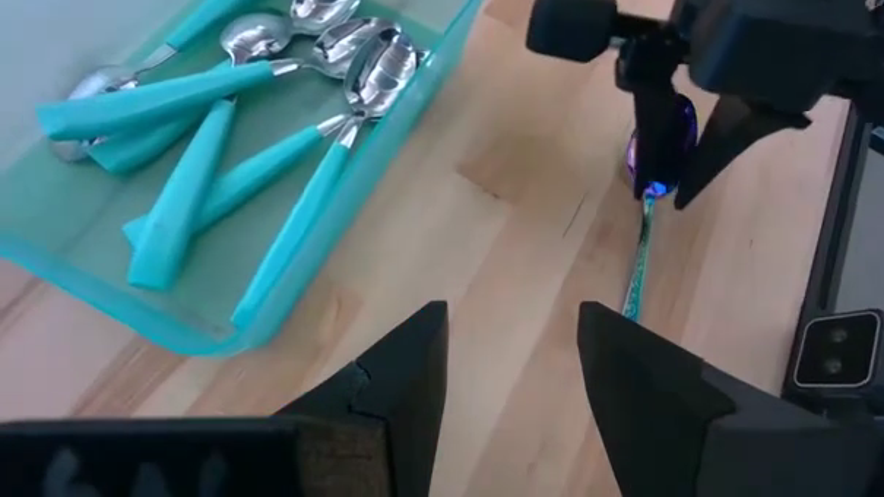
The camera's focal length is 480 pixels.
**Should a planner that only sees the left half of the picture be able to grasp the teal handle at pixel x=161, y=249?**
Yes.

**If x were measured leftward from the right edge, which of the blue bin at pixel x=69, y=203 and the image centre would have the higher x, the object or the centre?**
The object.

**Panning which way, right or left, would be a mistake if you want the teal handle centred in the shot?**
Right.

